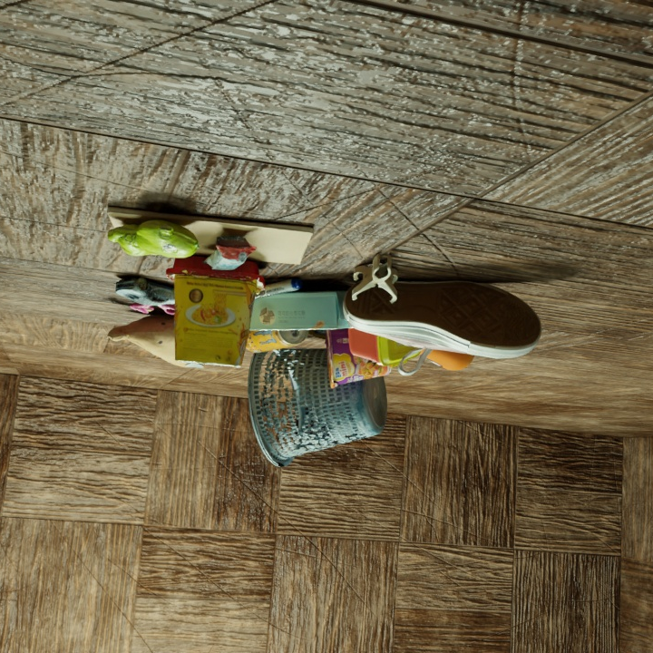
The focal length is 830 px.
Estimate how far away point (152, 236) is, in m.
0.830
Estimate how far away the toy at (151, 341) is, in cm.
143.7
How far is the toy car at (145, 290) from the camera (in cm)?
118.2
